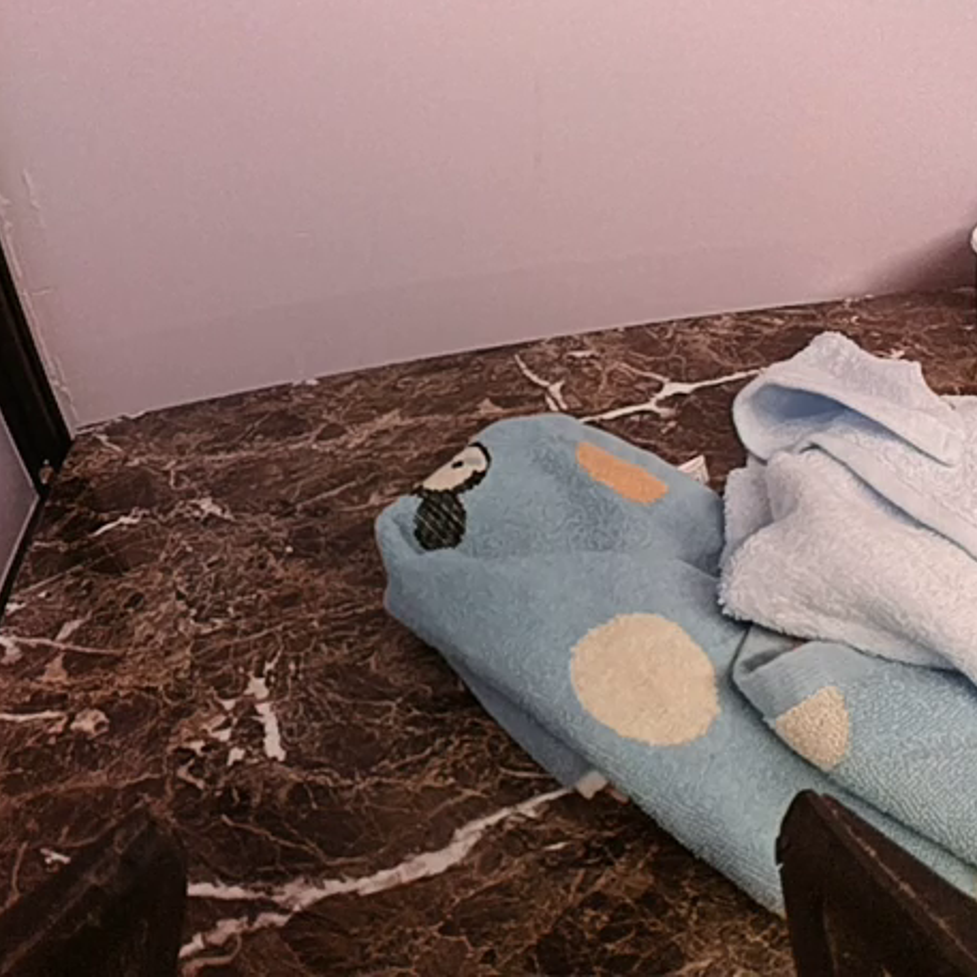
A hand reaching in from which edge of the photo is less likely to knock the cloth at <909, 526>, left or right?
Left.
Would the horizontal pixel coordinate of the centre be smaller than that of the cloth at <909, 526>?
Yes.
